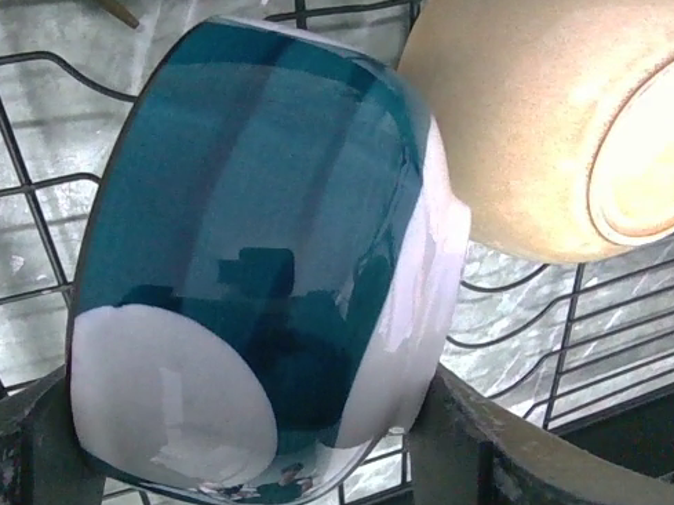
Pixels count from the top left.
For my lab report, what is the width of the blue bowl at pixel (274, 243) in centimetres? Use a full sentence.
The true width of the blue bowl at pixel (274, 243) is 6.7 cm.
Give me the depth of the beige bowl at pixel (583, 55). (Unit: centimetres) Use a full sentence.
The camera sees the beige bowl at pixel (583, 55) at a depth of 15.1 cm.
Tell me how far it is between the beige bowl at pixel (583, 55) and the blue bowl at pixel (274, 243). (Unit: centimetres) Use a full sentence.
The beige bowl at pixel (583, 55) and the blue bowl at pixel (274, 243) sit about 11.0 cm from each other.
